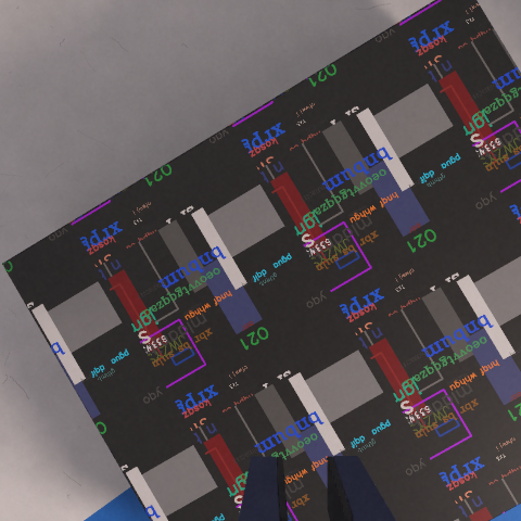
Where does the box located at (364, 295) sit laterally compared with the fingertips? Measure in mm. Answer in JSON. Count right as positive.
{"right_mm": 26}

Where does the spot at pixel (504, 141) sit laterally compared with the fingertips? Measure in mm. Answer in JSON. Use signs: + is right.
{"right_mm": 77}

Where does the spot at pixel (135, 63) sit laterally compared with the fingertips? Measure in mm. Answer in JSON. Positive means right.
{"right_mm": -76}

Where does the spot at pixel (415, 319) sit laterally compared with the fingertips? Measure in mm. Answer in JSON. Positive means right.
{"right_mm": 45}

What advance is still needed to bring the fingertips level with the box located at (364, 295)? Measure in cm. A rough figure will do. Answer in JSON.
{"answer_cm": 5}

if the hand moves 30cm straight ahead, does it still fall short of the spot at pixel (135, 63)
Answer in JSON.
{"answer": false}

